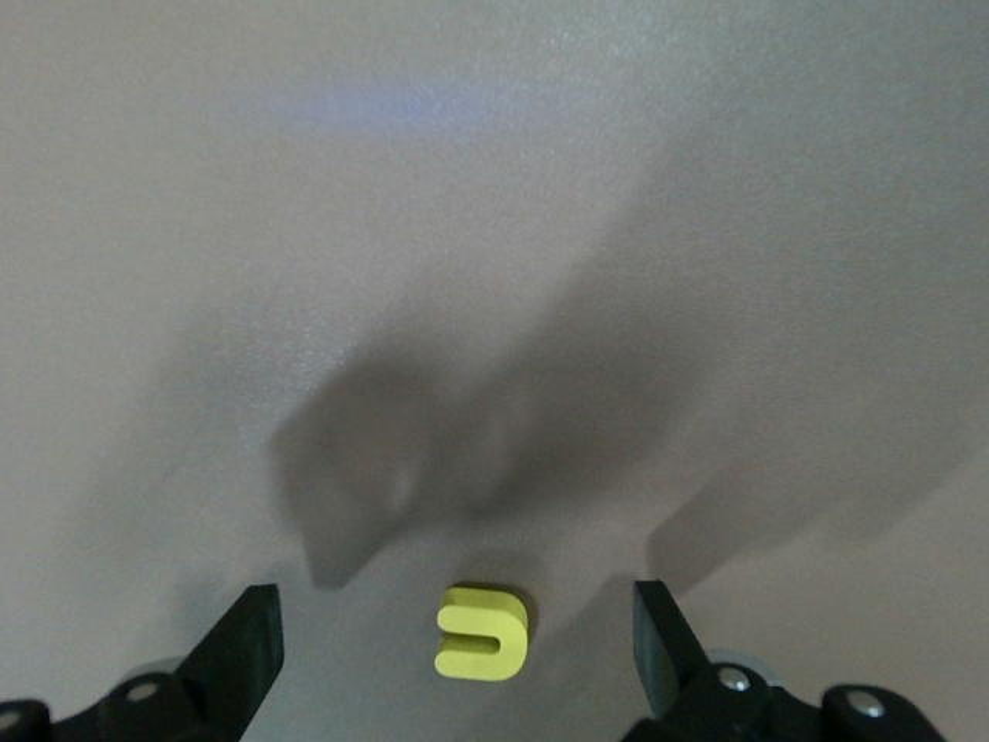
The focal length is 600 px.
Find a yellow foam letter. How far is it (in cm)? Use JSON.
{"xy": [482, 634], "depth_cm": 15.5}
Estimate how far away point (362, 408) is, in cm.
14.7
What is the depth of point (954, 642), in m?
0.158
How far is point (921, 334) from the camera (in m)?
0.135
